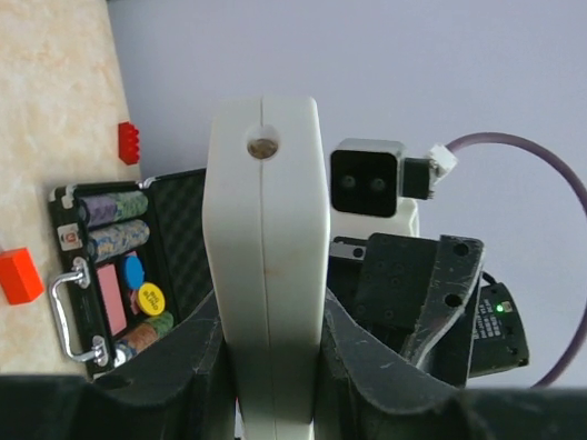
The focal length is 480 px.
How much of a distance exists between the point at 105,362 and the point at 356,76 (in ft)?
2.04

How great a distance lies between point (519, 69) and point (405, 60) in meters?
0.19

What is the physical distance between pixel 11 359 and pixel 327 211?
484 millimetres

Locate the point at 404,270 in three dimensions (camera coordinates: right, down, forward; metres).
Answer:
(0.058, 0.027, 0.258)

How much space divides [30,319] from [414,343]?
436 mm

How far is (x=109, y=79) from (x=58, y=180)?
0.890 feet

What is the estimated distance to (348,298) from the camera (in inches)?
10.82

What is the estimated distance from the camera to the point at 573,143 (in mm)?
836

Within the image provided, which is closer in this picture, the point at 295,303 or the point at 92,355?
the point at 295,303

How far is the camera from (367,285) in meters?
0.26

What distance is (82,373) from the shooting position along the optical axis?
1.838 feet

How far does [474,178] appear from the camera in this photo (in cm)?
85.8

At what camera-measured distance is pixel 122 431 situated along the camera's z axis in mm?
44

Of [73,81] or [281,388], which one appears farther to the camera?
[73,81]

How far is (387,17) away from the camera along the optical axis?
33.48 inches

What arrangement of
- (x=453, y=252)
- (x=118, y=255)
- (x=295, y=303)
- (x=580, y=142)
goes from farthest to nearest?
(x=580, y=142) > (x=118, y=255) > (x=453, y=252) > (x=295, y=303)

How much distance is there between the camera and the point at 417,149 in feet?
2.83

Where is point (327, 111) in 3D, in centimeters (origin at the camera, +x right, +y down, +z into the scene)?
(6.0, -19.5, 87.3)

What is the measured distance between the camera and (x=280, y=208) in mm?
78

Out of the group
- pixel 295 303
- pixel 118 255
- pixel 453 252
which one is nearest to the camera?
pixel 295 303

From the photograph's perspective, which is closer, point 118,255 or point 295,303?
point 295,303

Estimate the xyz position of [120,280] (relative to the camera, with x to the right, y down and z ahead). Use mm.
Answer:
(-243, 85, 663)

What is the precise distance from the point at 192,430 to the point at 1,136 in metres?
0.54
